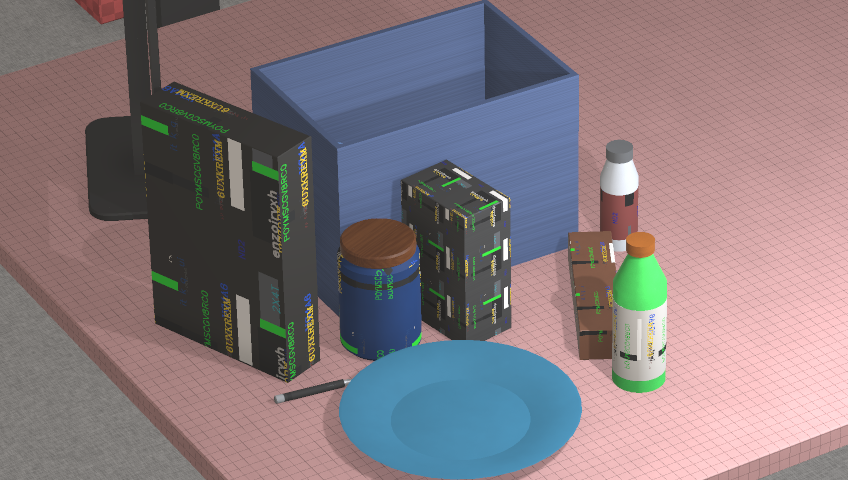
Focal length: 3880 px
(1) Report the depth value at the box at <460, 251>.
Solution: Roughly 13.5 ft
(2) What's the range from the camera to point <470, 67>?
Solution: Roughly 14.4 ft
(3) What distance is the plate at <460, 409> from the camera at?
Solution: Roughly 13.4 ft
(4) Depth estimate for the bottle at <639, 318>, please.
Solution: Roughly 13.3 ft
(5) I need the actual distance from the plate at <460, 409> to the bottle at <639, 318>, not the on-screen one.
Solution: Roughly 0.7 ft
